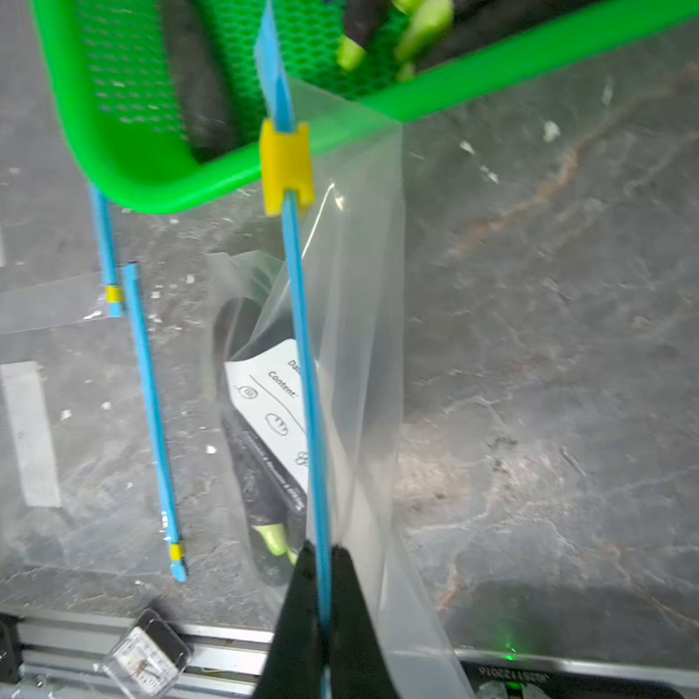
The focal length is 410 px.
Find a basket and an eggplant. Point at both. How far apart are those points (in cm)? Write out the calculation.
Basket: at (94, 3), depth ~ 24.8 cm
Eggplant: at (196, 75), depth ~ 27.3 cm
Difference across the image ~ 6.0 cm
Depth difference = 27.3 - 24.8 = 2.5 cm
Total distance = sqrt(difference across the image**2 + depth difference**2) = sqrt(6.0**2 + 2.5**2) = 6.5 cm
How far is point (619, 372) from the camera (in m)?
0.25
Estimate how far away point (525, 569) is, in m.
0.28
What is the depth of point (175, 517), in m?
0.36
